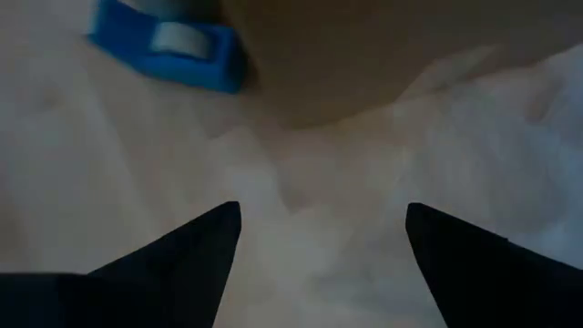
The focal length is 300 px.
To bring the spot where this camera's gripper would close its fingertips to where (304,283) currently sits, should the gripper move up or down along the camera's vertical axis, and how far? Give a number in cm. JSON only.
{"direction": "down", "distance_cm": 9.2}

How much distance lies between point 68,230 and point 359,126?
0.996ft

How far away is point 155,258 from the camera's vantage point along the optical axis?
0.210 feet

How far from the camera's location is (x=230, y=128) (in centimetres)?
29.1

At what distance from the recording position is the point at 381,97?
288 mm

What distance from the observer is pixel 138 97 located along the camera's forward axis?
0.298 meters

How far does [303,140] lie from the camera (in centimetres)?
28.8

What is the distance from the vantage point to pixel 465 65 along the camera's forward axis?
287 millimetres

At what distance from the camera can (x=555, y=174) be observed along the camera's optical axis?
0.275 m

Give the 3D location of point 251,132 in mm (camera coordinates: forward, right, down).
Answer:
(290, -40, -32)

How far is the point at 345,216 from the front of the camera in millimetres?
280

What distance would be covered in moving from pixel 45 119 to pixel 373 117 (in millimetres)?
332

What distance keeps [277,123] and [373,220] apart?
0.429 feet

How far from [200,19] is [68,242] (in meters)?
0.249

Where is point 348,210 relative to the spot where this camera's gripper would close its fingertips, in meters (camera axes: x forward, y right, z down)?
(0.171, 0.042, 0.024)

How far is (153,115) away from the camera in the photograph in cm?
29.5

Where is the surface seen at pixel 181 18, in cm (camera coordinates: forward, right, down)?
(25.1, -9.5, -12.6)

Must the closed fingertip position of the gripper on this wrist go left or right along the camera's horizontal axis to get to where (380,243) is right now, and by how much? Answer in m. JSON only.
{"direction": "right", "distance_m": 0.072}

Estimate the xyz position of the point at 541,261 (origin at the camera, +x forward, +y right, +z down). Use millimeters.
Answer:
(66, 56, 22)

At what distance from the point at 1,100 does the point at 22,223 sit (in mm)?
129

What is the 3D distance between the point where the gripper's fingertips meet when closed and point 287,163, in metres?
0.179

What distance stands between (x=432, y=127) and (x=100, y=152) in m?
0.328
